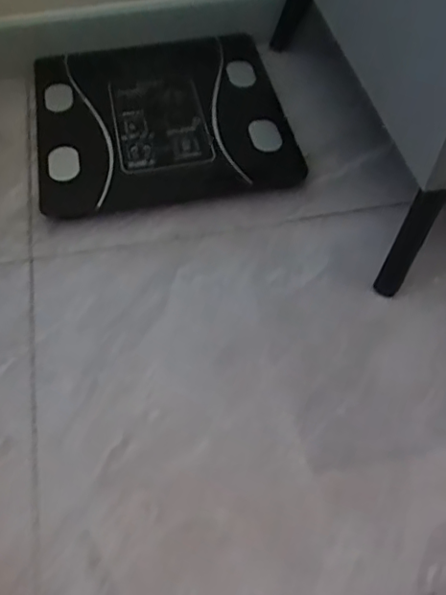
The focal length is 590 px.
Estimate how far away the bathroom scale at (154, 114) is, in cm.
63.7
